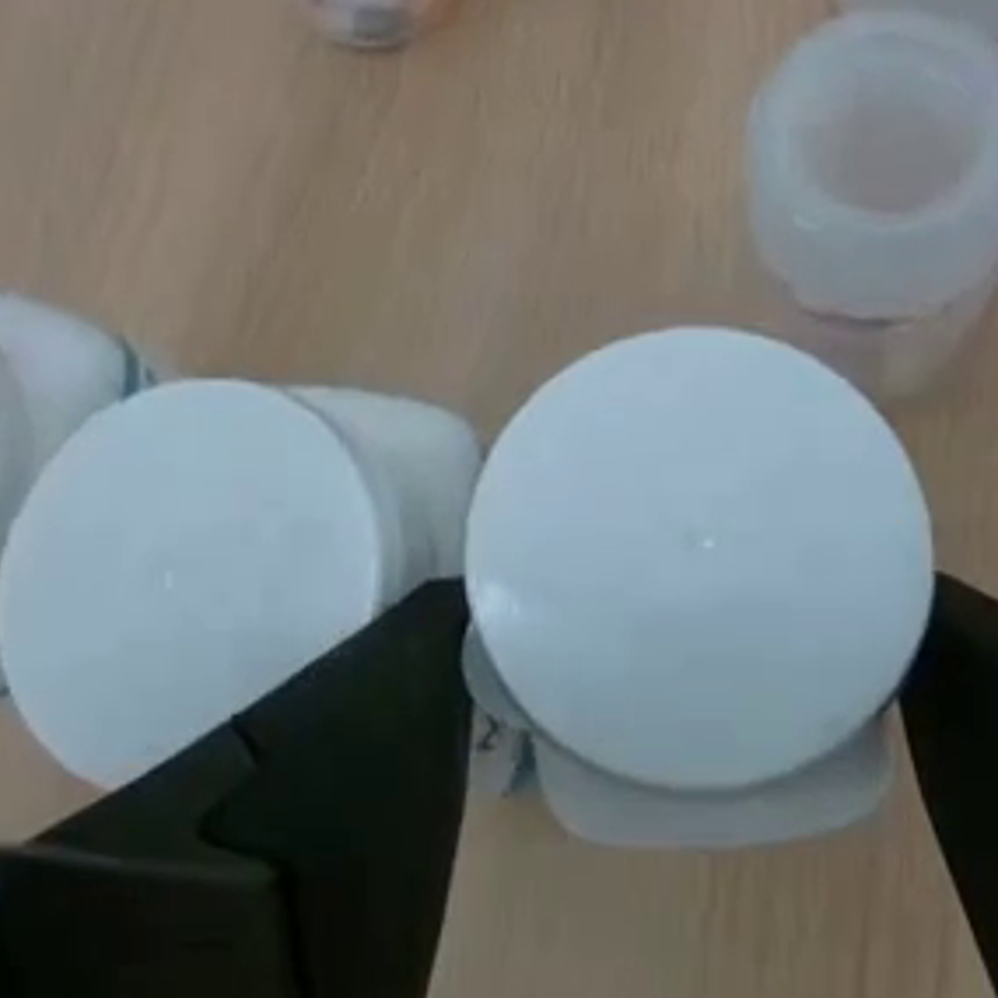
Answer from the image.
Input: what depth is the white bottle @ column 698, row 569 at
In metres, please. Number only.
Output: 0.098
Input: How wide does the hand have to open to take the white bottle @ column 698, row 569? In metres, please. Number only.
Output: 0.041
